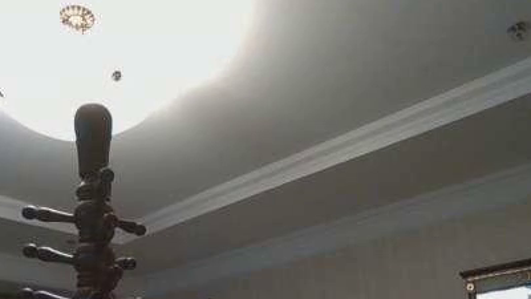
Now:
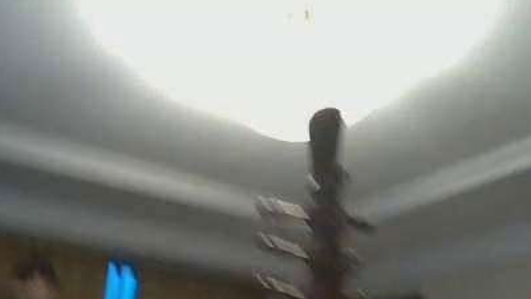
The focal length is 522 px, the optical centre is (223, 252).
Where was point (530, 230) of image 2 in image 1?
[297, 238]
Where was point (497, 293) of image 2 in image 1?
[272, 295]
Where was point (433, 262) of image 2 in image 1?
[218, 269]
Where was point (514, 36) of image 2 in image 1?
[276, 62]
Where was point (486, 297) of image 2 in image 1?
out of view
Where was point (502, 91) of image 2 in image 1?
[269, 111]
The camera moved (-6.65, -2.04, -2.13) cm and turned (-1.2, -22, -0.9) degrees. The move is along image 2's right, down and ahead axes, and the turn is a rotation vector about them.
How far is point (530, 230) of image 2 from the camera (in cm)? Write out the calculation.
In image 1: (297, 238)
Lens distortion: small
Corrected for the turn = (297, 238) rotated by (1.2, 22, 0.9) degrees = (526, 227)
Shift in x = 526 - 530 = -4 px, too small to triangulate
Depth ≈ 390.9 cm
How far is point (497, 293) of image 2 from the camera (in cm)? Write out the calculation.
In image 1: (272, 295)
Lens distortion: small
Corrected for the turn = (272, 295) rotated by (1.2, 22, 0.9) degrees = (492, 291)
Shift in x = 492 - 497 = -5 px, too small to triangulate
Depth ≈ 409.9 cm
